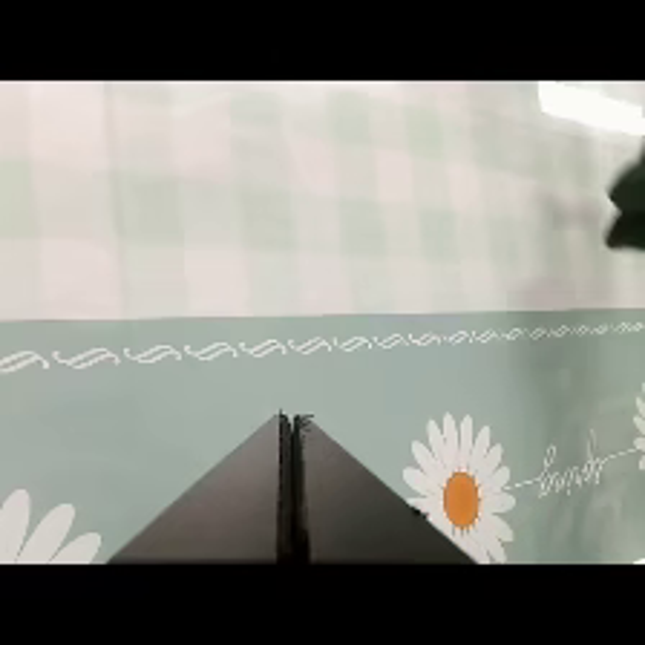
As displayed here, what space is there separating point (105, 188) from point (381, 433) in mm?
228

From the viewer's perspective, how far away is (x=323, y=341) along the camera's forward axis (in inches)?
17.01

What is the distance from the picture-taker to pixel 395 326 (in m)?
0.480

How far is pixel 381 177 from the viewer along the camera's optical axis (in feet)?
1.628

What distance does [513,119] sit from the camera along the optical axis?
0.619 metres

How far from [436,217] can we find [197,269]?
22.6 centimetres

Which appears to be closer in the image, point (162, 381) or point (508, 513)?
point (162, 381)

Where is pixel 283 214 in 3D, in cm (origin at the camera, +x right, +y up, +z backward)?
(-1.1, 7.4, -42.9)

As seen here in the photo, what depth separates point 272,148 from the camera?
17.04 inches

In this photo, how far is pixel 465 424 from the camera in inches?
20.22

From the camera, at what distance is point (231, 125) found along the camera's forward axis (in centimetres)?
41.5

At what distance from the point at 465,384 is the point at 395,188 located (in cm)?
15.6

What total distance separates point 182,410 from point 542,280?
0.384 m

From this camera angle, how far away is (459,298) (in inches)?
21.08

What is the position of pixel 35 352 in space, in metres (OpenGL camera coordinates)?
(-0.122, -0.009, -0.319)

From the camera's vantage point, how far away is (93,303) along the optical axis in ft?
1.117

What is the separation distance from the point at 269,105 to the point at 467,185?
202mm

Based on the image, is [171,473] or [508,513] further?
[508,513]

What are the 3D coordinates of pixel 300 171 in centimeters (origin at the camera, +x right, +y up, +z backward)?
(0.0, 10.5, -44.6)

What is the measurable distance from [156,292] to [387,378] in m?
0.175

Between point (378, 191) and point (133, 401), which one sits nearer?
point (133, 401)
